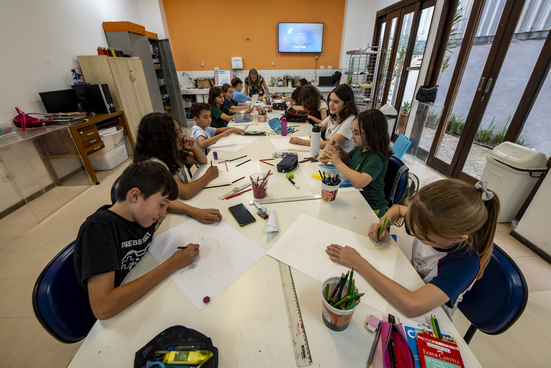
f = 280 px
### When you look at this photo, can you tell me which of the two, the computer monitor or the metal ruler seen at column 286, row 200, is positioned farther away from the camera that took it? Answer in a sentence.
It would be the computer monitor.

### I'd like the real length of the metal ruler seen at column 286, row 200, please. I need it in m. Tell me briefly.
Around 0.32m, longest side.

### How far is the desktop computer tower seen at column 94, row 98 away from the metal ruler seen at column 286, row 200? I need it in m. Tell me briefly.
Close to 2.48m.

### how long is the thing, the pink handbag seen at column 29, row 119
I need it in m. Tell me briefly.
Maybe 0.30m.

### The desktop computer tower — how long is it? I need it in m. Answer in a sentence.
I'd put the desktop computer tower at 0.49m.

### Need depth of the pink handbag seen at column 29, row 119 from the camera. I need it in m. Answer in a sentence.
That's 2.12m.

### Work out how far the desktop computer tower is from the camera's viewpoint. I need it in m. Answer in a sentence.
I'd estimate 2.69m.

